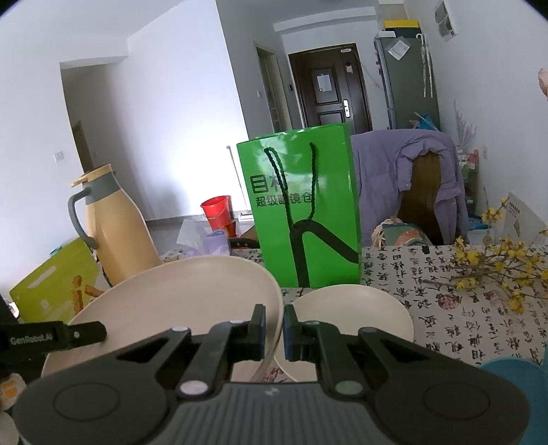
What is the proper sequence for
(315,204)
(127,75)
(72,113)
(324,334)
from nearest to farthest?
(324,334) → (315,204) → (127,75) → (72,113)

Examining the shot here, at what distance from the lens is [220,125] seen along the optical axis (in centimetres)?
282.0

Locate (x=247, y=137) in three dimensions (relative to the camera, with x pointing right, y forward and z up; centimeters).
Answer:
(-29.0, 279.9, 94.4)

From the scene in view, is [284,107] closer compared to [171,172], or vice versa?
[171,172]

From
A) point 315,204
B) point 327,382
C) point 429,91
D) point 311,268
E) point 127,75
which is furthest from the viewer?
point 127,75

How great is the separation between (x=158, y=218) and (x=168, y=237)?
67.9 cm

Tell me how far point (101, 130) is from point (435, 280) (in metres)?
4.550

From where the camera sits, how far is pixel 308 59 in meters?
4.265

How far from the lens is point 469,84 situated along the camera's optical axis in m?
1.384

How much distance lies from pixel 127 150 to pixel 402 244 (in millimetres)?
3847

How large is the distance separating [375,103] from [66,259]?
495.0 centimetres

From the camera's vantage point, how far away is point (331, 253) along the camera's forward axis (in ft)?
1.500

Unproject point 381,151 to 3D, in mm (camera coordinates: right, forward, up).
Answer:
(450, 1018, 308)

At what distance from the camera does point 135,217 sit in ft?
1.827

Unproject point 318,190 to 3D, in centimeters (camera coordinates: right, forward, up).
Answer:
(7.1, 41.9, 5.2)

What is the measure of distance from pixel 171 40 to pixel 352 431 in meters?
3.563

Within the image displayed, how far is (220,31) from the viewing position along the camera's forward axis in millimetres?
2291

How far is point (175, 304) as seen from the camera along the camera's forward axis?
0.210 m

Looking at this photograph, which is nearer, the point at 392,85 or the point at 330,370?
the point at 330,370

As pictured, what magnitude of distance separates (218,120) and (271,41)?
2167mm

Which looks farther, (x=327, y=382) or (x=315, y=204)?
(x=315, y=204)

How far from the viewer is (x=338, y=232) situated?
437mm

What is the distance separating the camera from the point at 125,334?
0.185 m
